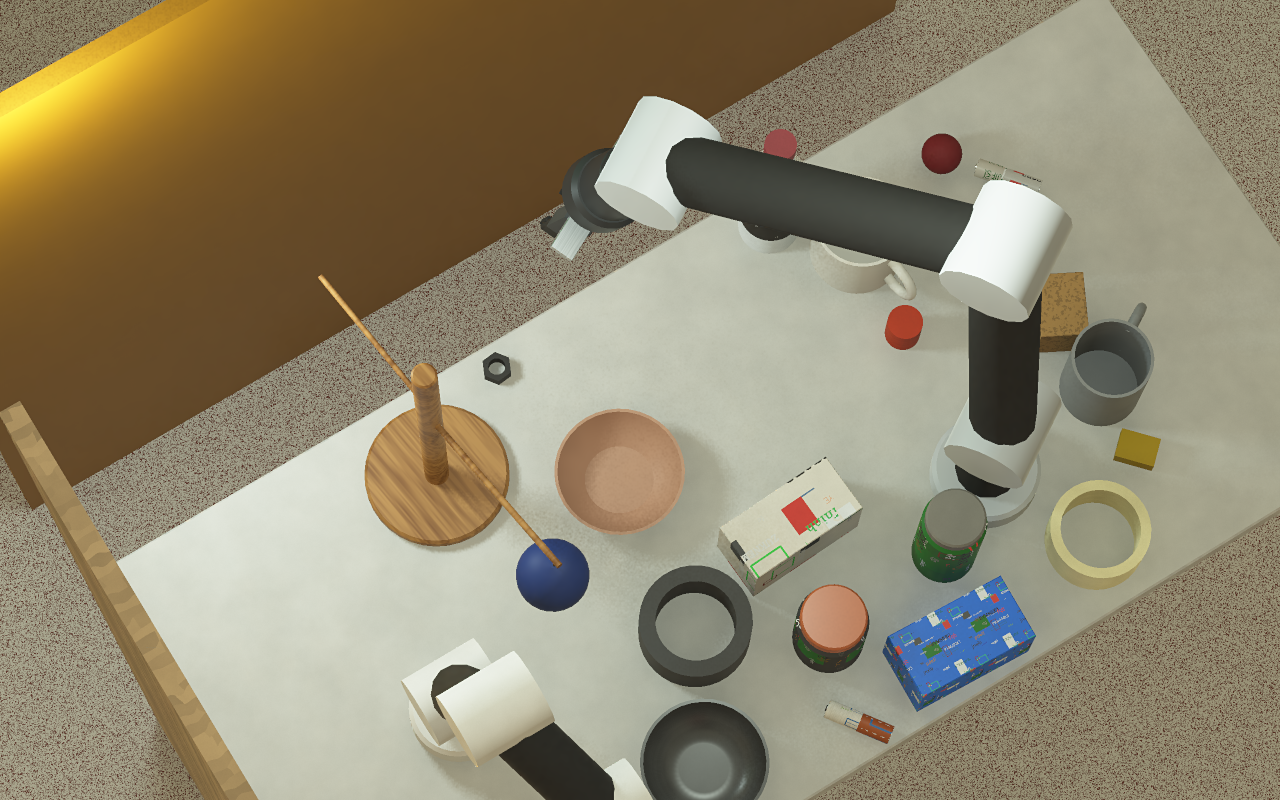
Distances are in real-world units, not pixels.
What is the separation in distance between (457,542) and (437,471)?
0.265 feet

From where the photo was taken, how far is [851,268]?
3736 mm

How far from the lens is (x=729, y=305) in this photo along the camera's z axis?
12.478ft

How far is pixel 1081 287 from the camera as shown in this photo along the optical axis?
3756mm

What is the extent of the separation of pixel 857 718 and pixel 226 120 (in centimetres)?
82.4

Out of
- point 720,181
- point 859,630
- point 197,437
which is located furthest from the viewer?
point 197,437

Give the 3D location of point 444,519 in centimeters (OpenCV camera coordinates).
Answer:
(-18.5, 11.3, 372.5)

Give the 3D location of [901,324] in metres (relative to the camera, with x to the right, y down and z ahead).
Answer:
(0.251, -0.072, 3.762)

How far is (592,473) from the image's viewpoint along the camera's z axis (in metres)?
3.750

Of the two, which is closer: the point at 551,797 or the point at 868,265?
the point at 551,797

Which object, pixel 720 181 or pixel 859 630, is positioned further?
pixel 859 630

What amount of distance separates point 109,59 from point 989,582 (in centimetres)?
94.4

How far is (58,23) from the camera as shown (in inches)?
182.25

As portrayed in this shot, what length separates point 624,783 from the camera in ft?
11.134

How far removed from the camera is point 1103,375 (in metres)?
3.785

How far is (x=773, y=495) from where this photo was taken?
3.676m

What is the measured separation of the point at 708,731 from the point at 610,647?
0.403 ft
